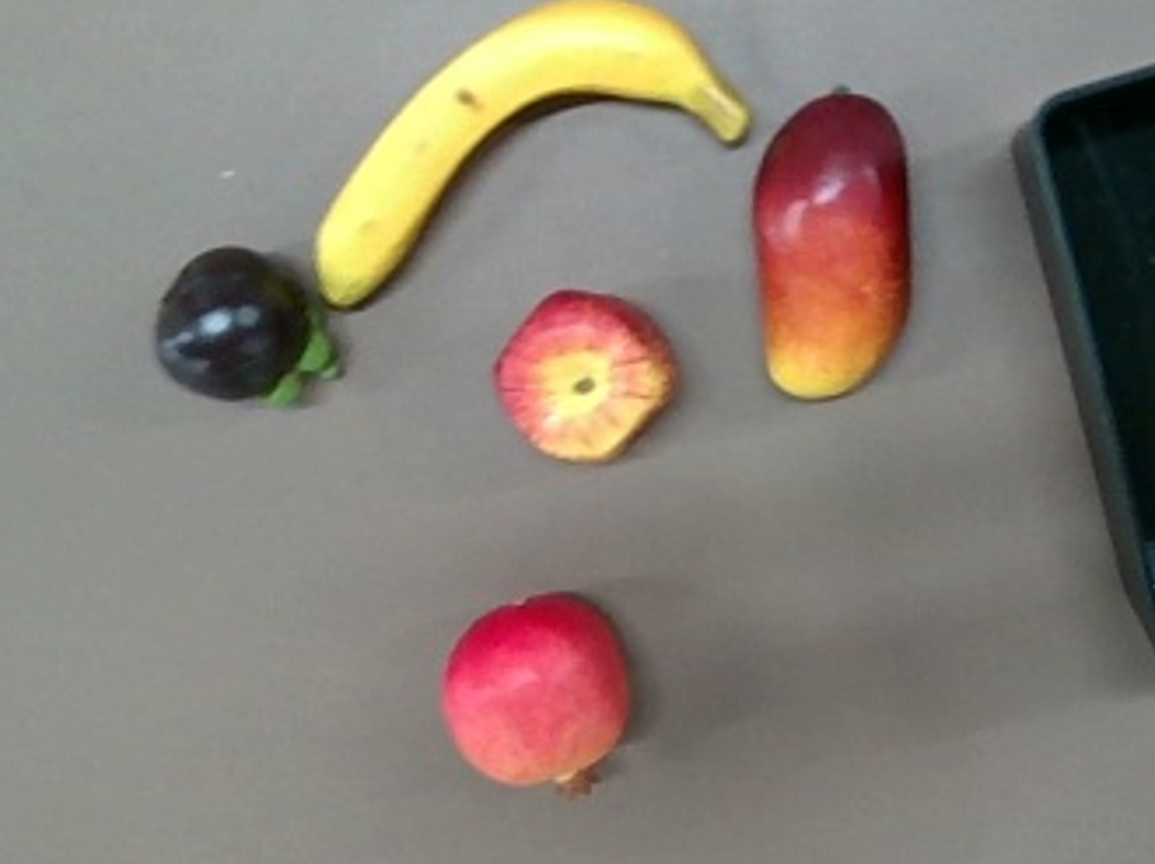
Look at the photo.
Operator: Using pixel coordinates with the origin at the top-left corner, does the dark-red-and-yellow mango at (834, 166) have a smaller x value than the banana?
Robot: no
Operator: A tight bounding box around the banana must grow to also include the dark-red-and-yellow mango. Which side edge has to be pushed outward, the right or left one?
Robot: right
